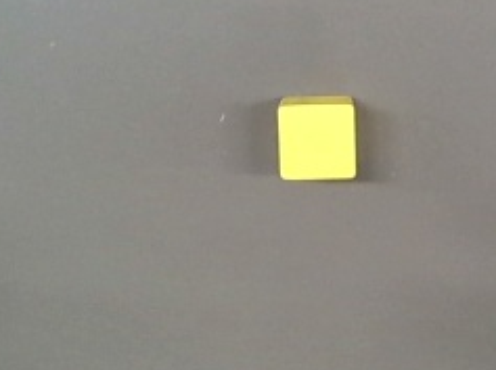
### Give me the width of the yellow block, please. Roughly is fine.
5 centimeters

### Camera-to-yellow block range? Roughly is fine.
53 centimeters

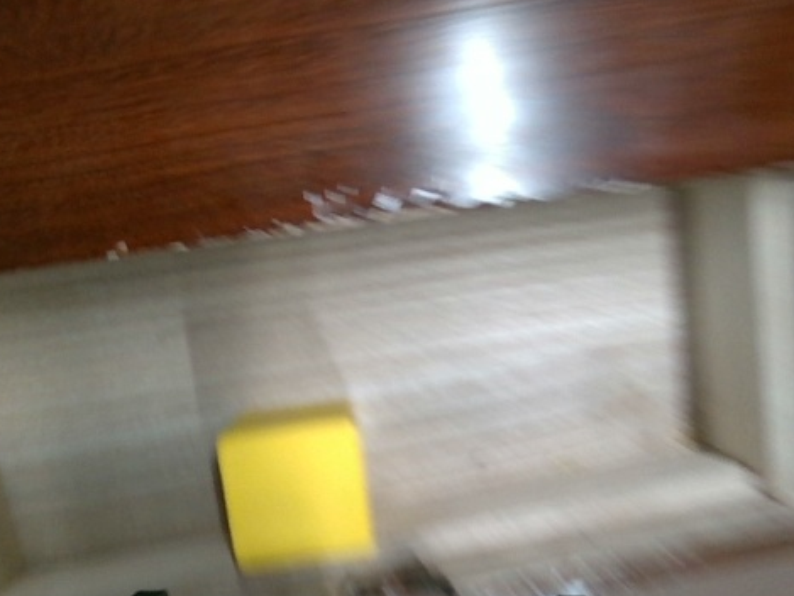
### Camera-to-yellow block range? Roughly is fine.
24 centimeters

